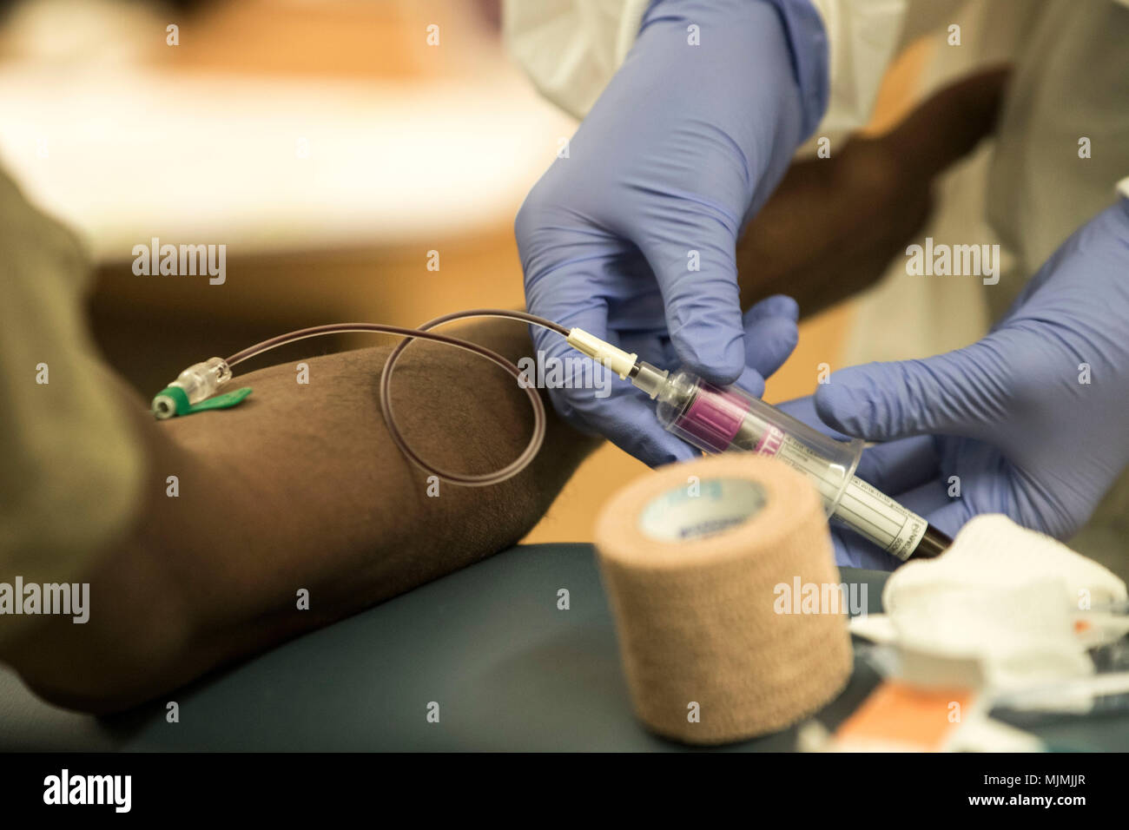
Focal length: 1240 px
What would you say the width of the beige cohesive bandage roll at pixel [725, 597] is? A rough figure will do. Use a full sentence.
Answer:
The width across the beige cohesive bandage roll at pixel [725, 597] works out to 0.08 metres.
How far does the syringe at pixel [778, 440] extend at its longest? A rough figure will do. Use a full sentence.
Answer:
The physical length of the syringe at pixel [778, 440] comes to roughly 0.15 metres.
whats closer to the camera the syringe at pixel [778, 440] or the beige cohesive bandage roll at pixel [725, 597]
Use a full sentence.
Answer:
Of the syringe at pixel [778, 440] and the beige cohesive bandage roll at pixel [725, 597], the lower depth value goes to the beige cohesive bandage roll.
